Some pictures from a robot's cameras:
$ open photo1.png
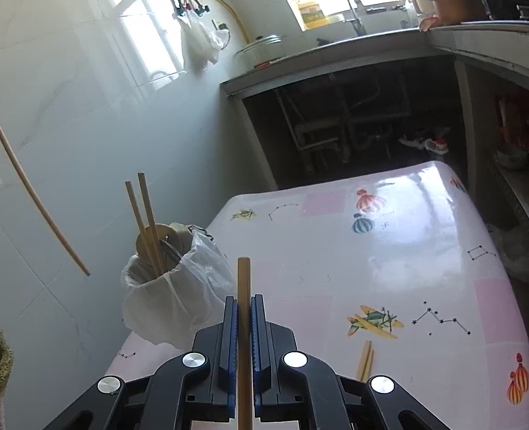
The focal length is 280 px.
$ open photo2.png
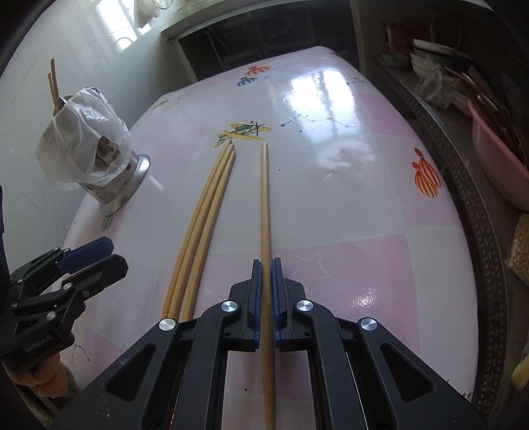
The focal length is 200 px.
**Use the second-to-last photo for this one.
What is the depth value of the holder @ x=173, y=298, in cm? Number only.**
24.7

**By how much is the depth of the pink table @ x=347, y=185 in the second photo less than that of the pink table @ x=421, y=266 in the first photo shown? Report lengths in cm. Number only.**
19.7

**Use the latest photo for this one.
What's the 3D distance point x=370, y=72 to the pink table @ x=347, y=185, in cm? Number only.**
88.2

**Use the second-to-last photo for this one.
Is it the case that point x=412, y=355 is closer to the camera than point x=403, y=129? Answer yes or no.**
Yes

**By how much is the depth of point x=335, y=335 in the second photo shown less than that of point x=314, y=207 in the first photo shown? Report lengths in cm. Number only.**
52.1

